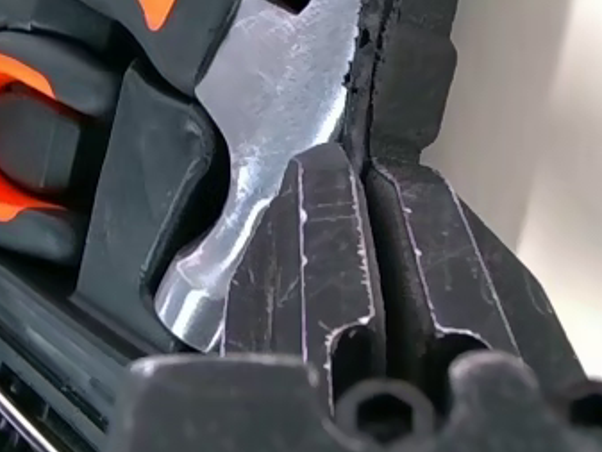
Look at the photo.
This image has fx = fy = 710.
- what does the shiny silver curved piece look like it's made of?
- it looks like it's made of metal.
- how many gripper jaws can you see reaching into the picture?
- there are two gripper jaws.
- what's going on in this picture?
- a scuffed dark gripper is up close to a shiny curved piece and a dark strip, with some black and orange items off to the left and a pale surface on the right.
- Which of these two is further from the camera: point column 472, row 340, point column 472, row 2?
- Point column 472, row 2.
